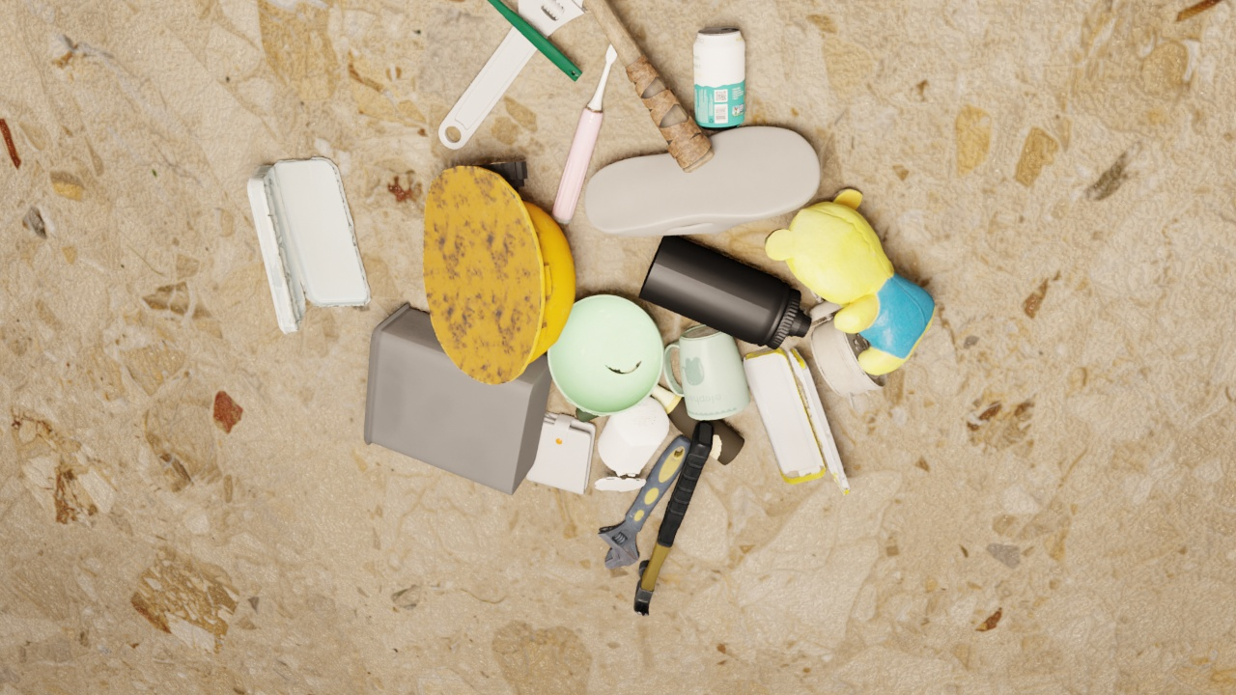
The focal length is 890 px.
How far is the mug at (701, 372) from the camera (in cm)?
112.8
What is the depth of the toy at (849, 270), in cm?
99.8
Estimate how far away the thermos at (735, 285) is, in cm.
106.3
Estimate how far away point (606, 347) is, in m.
1.083
